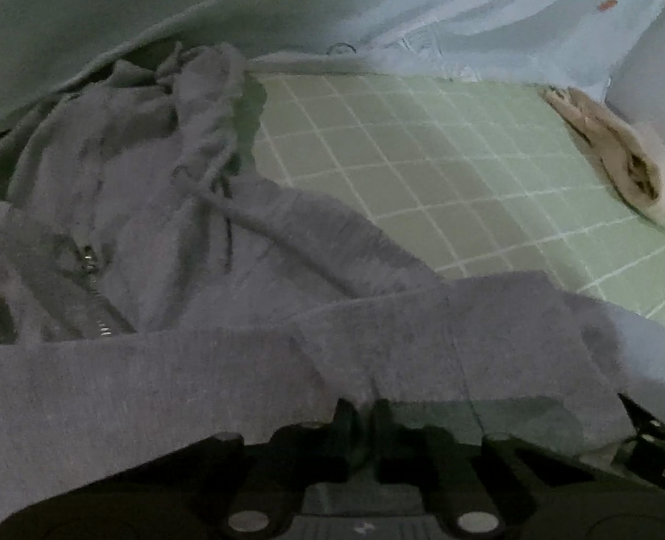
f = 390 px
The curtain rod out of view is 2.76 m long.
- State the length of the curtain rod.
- 2.76 m
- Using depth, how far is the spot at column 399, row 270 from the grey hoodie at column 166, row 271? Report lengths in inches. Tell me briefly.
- 4.5 inches
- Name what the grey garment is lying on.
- A green checked surface.
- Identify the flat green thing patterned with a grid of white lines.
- It is a piece of checked fabric, like a sheet or cloth.
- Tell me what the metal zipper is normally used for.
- It is used to fasten and unfasten the two edges of a garment.
